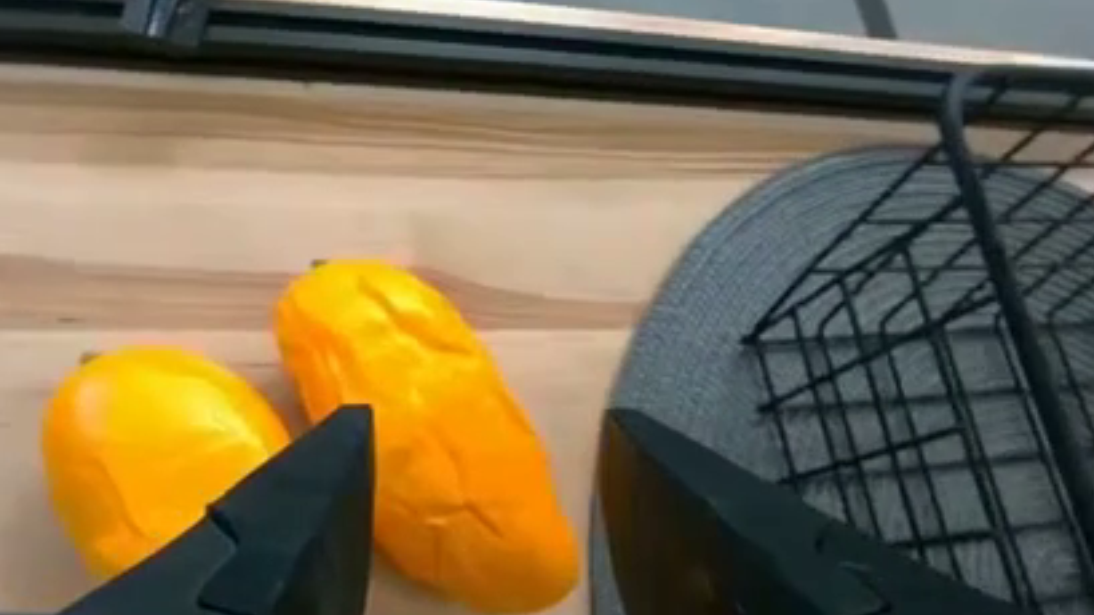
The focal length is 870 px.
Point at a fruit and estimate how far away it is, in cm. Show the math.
Pixel: (383, 348)
Endpoints: (337, 264), (521, 611)
Size in the image = sqrt((521 - 337)^2 + (611 - 264)^2) = 393 px
Real size: about 10.8 cm
Depth = focal length * real size / size in the image = 870 * 10.8 / 393 = 23.9 cm
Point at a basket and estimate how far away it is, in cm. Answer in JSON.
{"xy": [1055, 212], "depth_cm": 37.3}
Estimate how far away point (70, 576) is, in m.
0.24
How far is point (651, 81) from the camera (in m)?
0.34
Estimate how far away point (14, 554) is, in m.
0.24
